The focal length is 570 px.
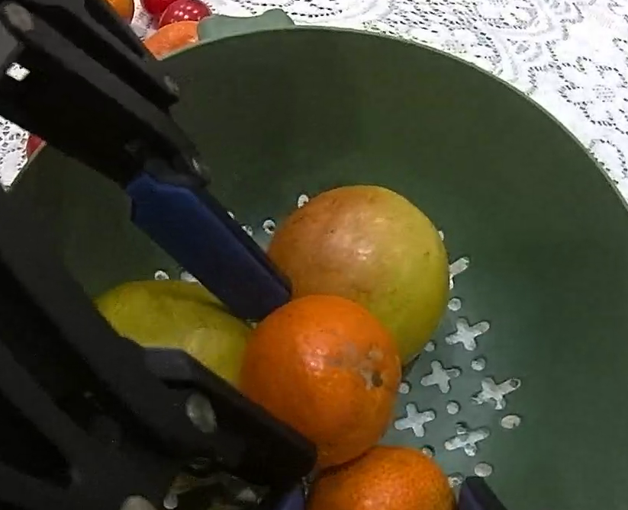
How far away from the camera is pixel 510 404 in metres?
0.201

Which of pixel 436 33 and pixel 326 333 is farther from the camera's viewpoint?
pixel 436 33

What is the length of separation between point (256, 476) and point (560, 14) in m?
0.369

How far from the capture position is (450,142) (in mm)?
199

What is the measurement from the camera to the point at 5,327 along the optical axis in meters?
0.073

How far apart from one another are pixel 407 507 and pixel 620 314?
0.301ft

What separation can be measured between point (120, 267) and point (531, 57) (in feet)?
0.870

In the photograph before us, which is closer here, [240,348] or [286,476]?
[286,476]

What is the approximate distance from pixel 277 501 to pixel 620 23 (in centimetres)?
40.9

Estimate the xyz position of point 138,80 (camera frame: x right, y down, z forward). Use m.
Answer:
(-0.045, -0.045, 0.136)

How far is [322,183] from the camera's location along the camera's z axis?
232 mm

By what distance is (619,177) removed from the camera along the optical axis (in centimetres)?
27.8

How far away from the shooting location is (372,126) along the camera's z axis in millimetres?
209

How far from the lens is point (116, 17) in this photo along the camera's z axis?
135 millimetres

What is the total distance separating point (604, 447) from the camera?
0.469ft

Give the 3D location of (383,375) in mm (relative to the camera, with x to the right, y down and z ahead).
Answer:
(16, 29, 134)

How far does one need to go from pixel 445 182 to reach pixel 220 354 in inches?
4.17

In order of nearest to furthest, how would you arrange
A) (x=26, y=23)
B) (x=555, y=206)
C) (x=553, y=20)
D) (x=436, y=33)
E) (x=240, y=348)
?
(x=26, y=23) → (x=240, y=348) → (x=555, y=206) → (x=436, y=33) → (x=553, y=20)

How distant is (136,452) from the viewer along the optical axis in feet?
0.257

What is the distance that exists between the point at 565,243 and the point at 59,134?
0.515ft

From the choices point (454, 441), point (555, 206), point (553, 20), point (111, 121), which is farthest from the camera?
point (553, 20)

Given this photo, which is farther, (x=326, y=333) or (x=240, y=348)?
(x=240, y=348)

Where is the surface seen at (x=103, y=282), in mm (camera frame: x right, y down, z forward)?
(-75, 8, 194)
